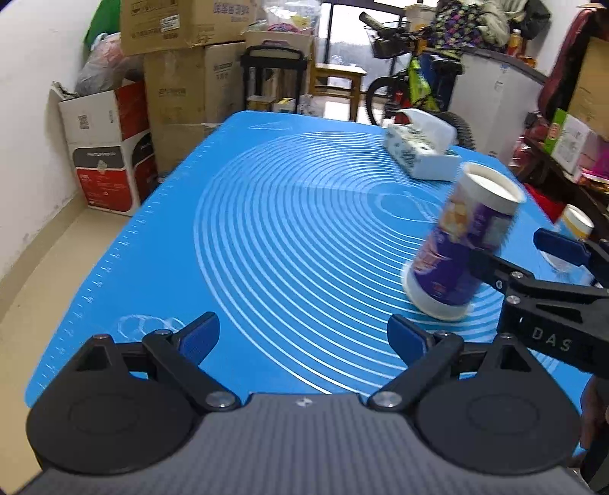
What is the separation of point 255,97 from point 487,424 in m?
0.991

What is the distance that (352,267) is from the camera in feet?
0.877

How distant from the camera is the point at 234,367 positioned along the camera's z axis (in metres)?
0.183

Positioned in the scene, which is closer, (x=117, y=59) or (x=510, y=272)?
(x=510, y=272)

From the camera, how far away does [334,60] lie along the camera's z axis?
2.564 m

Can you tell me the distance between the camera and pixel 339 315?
0.226 metres

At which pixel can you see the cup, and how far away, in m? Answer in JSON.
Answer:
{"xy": [461, 248], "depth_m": 0.192}

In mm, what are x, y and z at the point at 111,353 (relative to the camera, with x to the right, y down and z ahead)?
(-62, 34, 70)

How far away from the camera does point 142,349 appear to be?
0.083 m

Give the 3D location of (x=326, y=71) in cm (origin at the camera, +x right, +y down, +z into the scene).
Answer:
(13.9, -115.7, 159.9)

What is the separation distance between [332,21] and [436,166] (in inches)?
114.85

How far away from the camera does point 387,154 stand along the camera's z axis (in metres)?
0.482

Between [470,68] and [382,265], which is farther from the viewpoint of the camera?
[470,68]

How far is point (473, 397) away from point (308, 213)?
0.287 metres

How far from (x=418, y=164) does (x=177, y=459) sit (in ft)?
1.471

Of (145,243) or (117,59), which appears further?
(117,59)

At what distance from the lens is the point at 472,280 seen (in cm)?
20.0

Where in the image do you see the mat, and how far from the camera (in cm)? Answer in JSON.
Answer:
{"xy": [267, 229], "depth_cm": 29.8}

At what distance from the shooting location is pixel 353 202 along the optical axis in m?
0.351
